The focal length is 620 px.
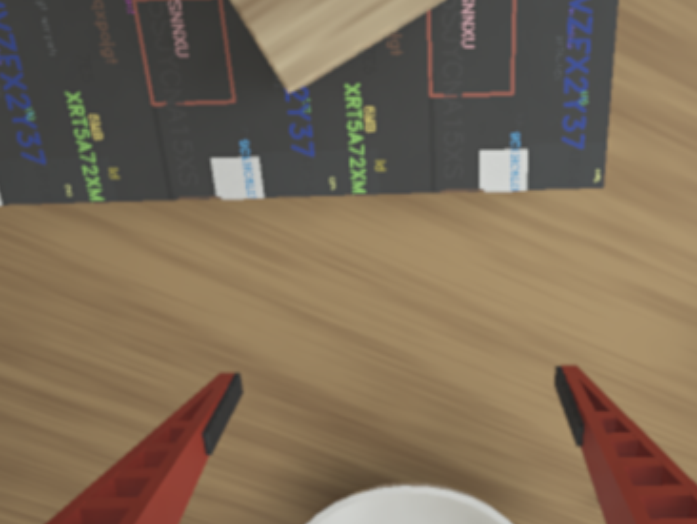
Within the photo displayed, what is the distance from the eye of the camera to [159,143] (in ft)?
0.63

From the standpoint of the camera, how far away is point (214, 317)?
0.764 feet

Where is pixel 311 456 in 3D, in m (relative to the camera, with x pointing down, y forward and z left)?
(0.078, 0.250, 0.014)

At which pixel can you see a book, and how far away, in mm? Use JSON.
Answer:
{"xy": [164, 71], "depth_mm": 185}

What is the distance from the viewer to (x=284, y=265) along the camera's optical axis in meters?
0.22

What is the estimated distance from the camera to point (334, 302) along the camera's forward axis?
22.5 centimetres

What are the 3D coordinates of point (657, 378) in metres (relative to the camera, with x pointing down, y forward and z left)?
(0.044, 0.221, -0.117)

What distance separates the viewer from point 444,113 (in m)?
0.18

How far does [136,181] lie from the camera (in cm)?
19.7

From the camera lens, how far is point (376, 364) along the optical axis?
232mm

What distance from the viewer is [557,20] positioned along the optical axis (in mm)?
167
